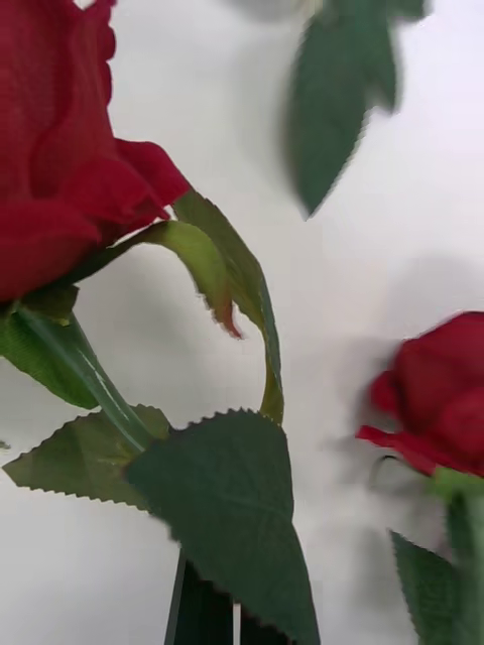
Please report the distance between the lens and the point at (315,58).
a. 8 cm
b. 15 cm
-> b. 15 cm
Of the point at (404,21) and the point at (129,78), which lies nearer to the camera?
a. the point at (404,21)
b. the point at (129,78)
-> b. the point at (129,78)
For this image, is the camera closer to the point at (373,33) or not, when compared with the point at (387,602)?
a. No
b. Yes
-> b. Yes
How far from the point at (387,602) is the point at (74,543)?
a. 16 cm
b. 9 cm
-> a. 16 cm
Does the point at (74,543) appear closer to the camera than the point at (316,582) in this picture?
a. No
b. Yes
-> b. Yes
